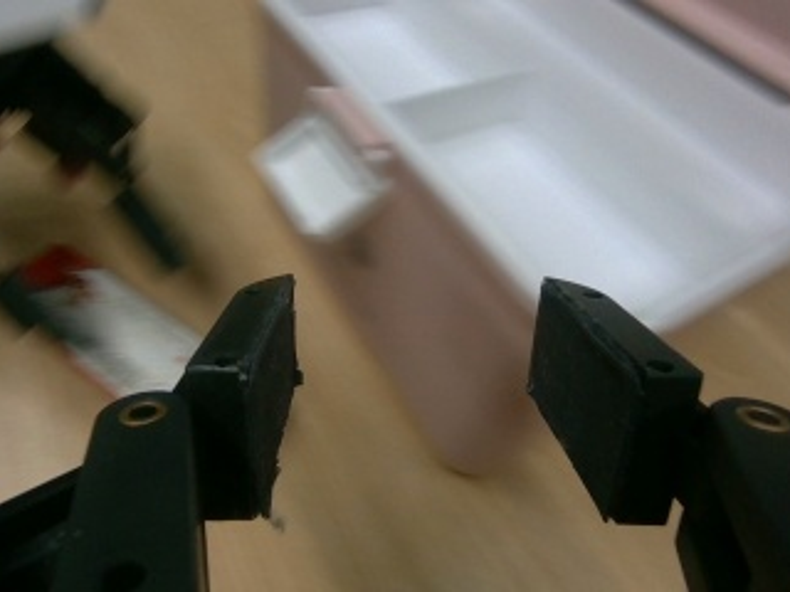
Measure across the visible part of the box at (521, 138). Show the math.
Actual size ≈ 19.3 cm
Edge pixels: (324, 270), (675, 36)
Apparent size = √((675 − 324)² + (270 − 36)²) = 422 px
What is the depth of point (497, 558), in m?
0.220
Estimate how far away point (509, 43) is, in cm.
27.1
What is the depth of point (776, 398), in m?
0.285
